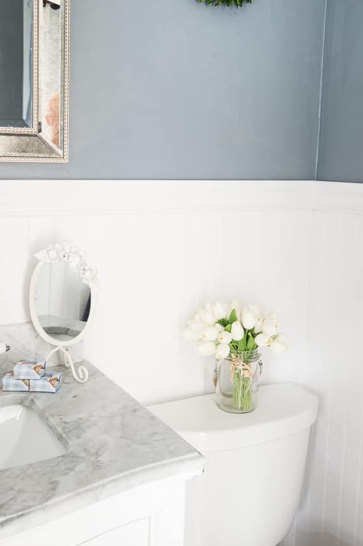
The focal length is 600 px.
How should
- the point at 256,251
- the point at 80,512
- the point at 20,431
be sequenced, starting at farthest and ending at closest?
the point at 256,251, the point at 20,431, the point at 80,512

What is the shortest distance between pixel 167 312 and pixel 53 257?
40 cm

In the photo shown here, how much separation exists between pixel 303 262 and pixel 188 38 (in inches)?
29.7

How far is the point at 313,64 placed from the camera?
1.76m

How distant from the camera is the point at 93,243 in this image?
4.76 feet

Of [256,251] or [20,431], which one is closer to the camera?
[20,431]

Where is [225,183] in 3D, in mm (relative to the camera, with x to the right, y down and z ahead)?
(121, -246, 1630)

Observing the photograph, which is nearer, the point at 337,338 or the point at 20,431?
the point at 20,431

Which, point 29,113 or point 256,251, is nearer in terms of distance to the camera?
point 29,113

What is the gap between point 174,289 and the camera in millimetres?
1606

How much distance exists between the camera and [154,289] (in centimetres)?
157

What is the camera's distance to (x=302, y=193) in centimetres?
178

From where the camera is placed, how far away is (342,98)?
1.70 m

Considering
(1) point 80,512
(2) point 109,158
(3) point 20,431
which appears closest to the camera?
(1) point 80,512

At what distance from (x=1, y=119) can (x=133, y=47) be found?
0.39 m

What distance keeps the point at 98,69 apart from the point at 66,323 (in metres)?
0.60

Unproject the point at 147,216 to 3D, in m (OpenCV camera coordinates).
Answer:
(-0.09, -0.14, 1.53)

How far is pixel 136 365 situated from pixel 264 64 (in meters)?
0.91

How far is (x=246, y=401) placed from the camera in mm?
1564

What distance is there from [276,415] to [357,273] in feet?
1.48

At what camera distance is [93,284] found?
136 centimetres

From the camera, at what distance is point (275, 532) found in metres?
1.61

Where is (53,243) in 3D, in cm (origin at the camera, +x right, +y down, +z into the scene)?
(-30, -7, 139)
